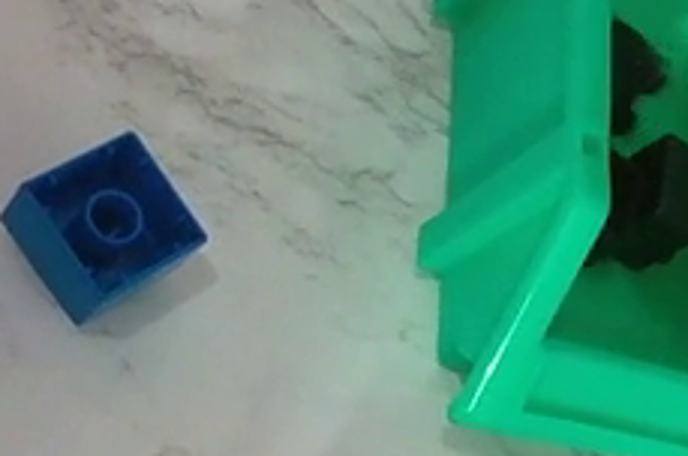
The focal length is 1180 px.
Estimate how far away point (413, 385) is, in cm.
32.5
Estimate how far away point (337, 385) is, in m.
0.31
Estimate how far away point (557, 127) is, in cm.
30.1
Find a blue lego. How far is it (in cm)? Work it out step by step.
Location: (103, 223)
Endpoints: (33, 268), (165, 180)
Apparent size = sqrt((165 - 33)^2 + (268 - 180)^2) = 159 px
Physical size: about 3.6 cm
Distance = focal length * physical size / apparent size = 1180 * 3.6 / 159 = 26.7 cm
